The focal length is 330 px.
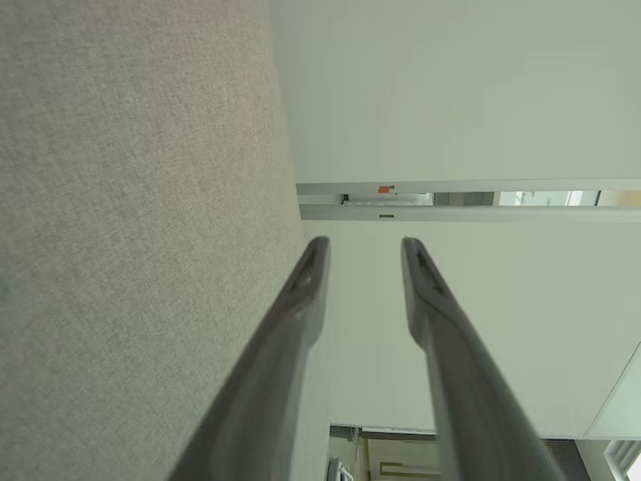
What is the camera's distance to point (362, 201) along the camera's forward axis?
2.594 ft

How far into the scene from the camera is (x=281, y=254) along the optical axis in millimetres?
374

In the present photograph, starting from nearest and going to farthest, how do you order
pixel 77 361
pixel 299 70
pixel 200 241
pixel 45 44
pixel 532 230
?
1. pixel 45 44
2. pixel 77 361
3. pixel 200 241
4. pixel 299 70
5. pixel 532 230

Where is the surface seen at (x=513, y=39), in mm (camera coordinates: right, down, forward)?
(355, -372, 546)

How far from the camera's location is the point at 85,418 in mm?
158

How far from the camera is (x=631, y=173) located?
0.621 meters

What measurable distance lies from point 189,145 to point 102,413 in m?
0.155

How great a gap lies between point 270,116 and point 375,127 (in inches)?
15.39

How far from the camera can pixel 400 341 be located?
1.002 m

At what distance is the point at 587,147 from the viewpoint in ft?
2.015

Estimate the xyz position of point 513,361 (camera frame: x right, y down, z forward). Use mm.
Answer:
(605, 379, 964)

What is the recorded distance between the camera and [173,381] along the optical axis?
21.0 cm

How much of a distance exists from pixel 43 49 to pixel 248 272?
0.199 meters

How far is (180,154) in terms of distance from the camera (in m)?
0.208

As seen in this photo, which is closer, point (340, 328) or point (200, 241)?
point (200, 241)

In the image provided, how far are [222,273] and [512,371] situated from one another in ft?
3.515

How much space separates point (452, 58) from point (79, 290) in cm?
67.2

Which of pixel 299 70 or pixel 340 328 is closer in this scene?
pixel 299 70

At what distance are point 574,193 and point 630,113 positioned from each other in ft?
0.635

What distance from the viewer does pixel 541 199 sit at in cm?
71.5

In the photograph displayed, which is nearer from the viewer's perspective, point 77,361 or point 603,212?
point 77,361

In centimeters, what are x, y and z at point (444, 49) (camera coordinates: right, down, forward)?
(23.4, -36.3, 57.8)

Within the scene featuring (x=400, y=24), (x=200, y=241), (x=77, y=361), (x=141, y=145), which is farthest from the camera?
(x=400, y=24)
